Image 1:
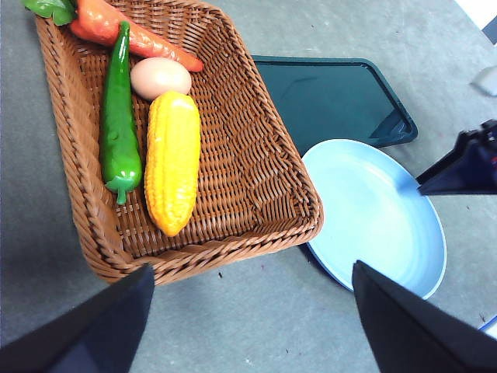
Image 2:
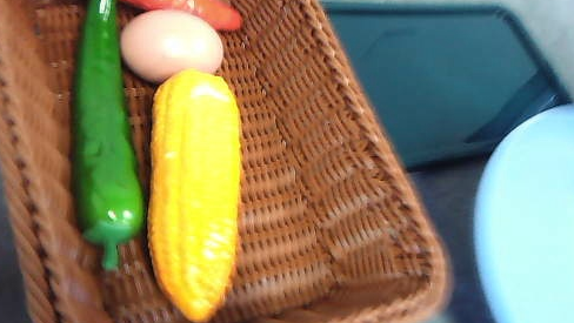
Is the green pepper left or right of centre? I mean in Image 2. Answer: left
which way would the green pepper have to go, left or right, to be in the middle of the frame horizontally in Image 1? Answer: right
